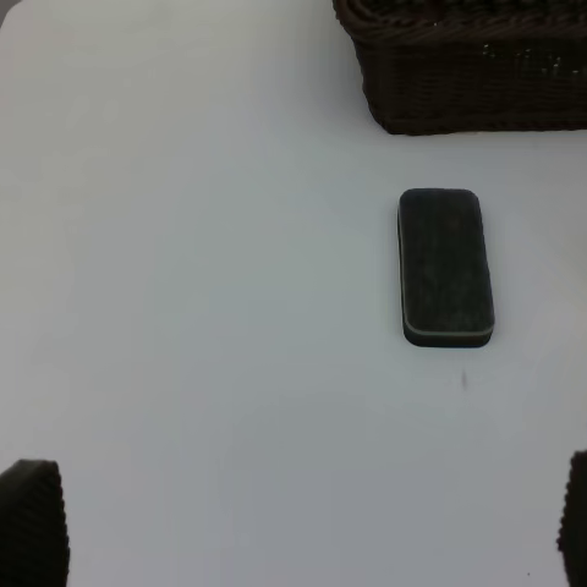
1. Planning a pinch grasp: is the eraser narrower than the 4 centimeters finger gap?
Nope
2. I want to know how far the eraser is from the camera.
43.1 centimeters
